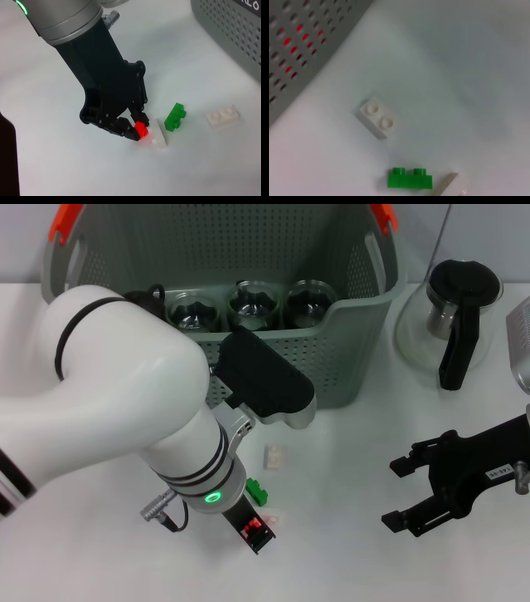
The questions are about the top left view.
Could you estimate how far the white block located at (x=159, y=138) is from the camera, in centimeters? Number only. 30.8
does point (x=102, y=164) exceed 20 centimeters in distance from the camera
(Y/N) Y
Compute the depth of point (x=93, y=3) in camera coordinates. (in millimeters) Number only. 200
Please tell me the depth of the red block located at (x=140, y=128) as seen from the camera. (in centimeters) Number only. 31.5
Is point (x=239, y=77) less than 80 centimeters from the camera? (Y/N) Y
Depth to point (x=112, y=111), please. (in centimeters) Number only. 25.2
